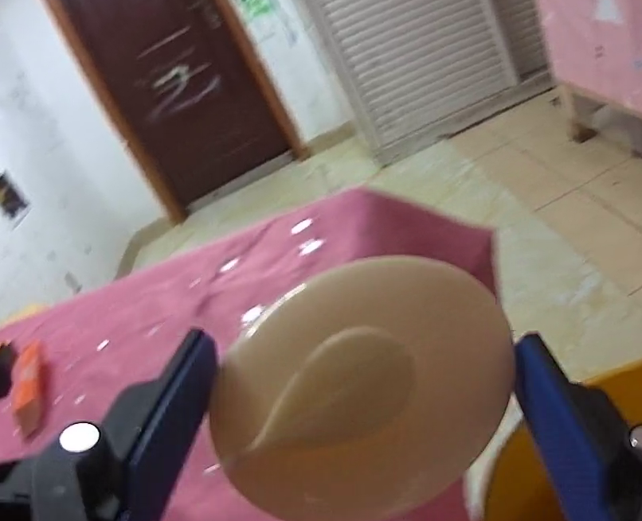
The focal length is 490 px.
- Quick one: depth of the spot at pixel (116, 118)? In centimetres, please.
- Approx. 247.9cm.
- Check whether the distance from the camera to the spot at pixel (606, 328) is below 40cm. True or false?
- False.
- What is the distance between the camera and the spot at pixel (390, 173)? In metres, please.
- Approx. 2.121m.
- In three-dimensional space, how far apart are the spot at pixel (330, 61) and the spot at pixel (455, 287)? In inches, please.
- Approx. 78.8in.
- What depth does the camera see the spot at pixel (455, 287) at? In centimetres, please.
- Approx. 11.2cm.
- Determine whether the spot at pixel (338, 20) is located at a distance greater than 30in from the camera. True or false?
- True.
